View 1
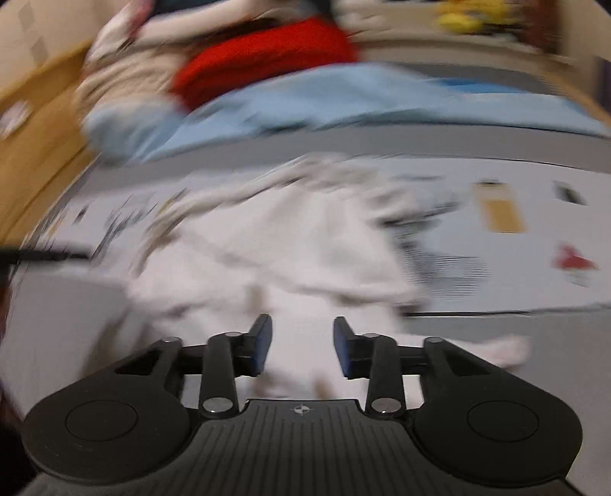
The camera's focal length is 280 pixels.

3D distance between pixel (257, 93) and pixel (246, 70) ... 7.7 cm.
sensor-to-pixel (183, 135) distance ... 77.8 cm.
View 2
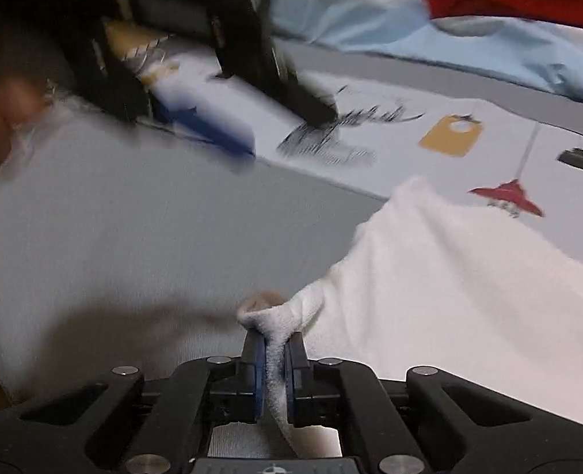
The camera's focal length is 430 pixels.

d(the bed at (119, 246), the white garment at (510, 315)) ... 33.1 cm.
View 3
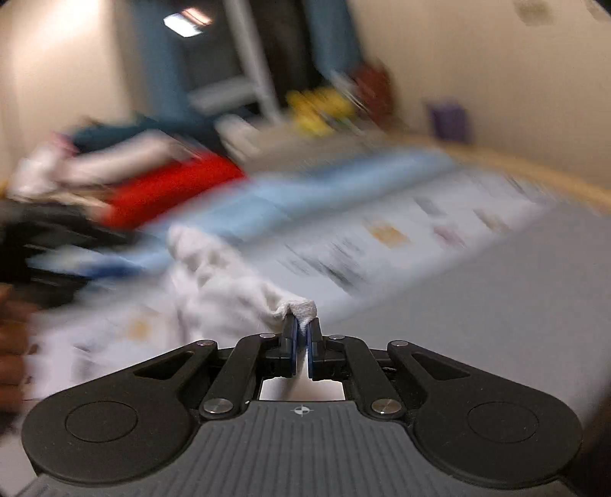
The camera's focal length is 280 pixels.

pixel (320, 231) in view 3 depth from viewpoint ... 78.0 cm.
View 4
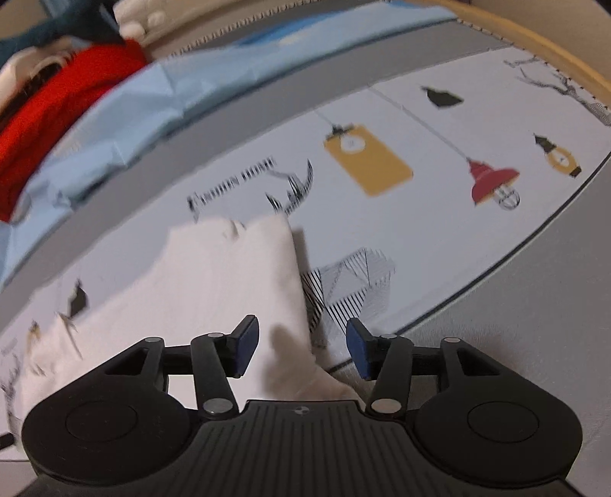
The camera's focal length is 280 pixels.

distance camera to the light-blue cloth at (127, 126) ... 44.0 cm.
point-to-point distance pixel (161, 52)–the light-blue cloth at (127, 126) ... 61.5 cm.
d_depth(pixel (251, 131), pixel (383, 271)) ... 15.3 cm.
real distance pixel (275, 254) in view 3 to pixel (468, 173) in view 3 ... 73.7 cm.
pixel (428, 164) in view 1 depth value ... 44.2 cm.
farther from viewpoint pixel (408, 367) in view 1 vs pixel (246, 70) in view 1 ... Pixel (246, 70) in view 1.
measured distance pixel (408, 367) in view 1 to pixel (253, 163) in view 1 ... 57.2 cm.
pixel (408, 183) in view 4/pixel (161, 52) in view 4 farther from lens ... Pixel (161, 52) in view 4.
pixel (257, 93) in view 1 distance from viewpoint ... 66.5 cm.
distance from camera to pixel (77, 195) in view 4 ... 45.3 cm.
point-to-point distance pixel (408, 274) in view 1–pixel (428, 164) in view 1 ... 24.0 cm.
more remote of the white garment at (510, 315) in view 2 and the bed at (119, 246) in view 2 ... The bed.
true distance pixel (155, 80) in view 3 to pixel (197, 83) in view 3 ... 39.1 cm.
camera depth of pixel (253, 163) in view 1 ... 58.4 cm.
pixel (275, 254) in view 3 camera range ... 73.3 cm.
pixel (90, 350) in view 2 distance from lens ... 28.8 cm.
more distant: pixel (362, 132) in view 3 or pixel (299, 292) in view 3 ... Pixel (362, 132) in view 3.
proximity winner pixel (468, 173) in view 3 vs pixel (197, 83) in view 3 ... Pixel (468, 173) in view 3.
